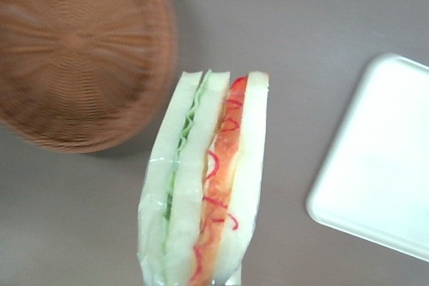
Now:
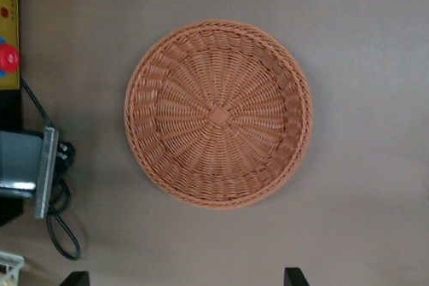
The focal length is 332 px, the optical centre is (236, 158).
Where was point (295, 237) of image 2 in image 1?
hidden
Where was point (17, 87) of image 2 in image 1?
out of view
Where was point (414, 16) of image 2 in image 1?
out of view
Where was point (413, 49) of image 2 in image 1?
[316, 21]
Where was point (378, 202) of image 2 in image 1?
hidden
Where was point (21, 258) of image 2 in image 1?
out of view
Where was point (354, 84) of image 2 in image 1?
[241, 45]
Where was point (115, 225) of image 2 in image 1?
out of view
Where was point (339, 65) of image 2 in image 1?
[228, 18]
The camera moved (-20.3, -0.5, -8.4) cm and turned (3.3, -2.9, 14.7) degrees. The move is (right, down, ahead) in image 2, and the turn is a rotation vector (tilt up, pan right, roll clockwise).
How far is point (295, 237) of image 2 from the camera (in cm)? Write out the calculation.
Match in image 1: hidden, so can't triangulate
Estimated depth ≈ 61.6 cm
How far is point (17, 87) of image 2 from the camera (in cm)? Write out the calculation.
Match in image 1: out of view, so can't triangulate
Estimated depth ≈ 55.0 cm
